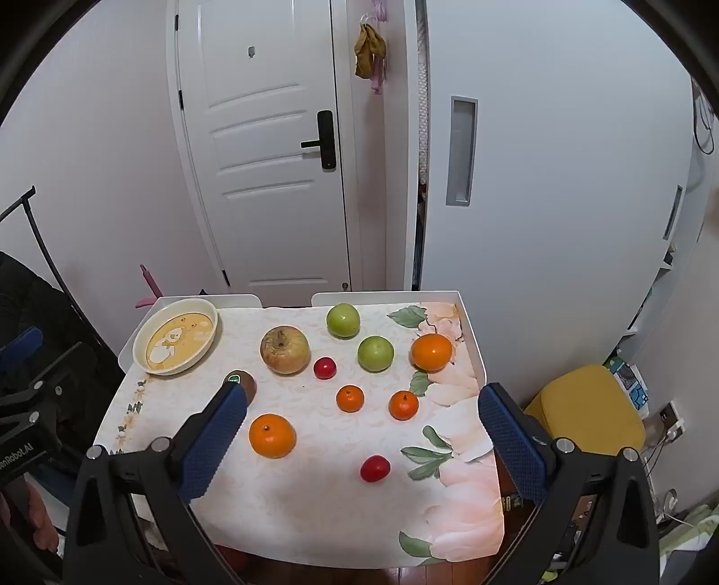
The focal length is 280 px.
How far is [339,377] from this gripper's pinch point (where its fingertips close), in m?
0.275

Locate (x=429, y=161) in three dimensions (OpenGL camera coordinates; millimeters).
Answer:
(114, 238, -400)

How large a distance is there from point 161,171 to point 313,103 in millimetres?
749

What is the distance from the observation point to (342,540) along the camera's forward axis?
0.218 m

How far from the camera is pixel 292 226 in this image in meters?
1.309

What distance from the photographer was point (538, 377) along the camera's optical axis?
802 millimetres

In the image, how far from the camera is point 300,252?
55.56 inches

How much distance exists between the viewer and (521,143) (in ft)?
1.167

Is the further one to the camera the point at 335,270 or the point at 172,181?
the point at 335,270

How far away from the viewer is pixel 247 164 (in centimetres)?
109.0

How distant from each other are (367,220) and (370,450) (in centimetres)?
114.6

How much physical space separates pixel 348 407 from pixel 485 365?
1.853 feet

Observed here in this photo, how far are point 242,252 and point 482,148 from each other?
1344 millimetres

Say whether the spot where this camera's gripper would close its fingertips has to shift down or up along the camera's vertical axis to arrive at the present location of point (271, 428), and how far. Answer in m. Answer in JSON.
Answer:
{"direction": "down", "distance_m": 0.106}

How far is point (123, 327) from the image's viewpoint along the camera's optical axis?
762 millimetres

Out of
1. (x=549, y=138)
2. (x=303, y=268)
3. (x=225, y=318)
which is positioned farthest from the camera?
(x=303, y=268)

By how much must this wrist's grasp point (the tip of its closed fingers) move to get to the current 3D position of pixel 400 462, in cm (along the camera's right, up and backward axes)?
(4.7, -15.1, -16.1)

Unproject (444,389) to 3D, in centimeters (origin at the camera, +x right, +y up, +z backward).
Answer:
(12.0, -11.7, -36.7)

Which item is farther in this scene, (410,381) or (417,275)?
(417,275)

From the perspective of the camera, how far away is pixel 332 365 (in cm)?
38.6

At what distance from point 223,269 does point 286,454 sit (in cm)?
144.5

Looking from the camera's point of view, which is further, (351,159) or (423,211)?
(351,159)

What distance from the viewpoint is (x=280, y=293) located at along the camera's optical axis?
159.6 cm

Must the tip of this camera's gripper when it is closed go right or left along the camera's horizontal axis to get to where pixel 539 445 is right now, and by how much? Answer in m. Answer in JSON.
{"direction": "right", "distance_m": 0.054}

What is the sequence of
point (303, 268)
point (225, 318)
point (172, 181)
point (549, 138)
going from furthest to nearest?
1. point (303, 268)
2. point (172, 181)
3. point (225, 318)
4. point (549, 138)

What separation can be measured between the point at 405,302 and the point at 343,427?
0.252 m

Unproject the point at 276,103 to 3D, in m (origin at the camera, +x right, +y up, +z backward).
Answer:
(-0.360, 0.871, -0.909)
